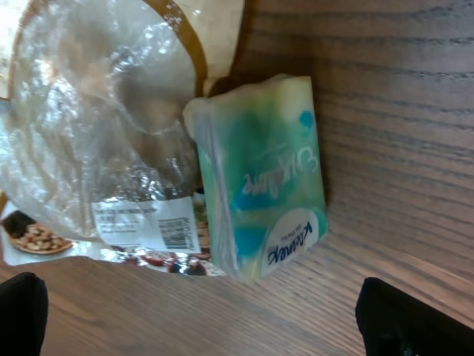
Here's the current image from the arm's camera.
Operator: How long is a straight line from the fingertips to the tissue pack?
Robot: Approximately 5.1 centimetres.
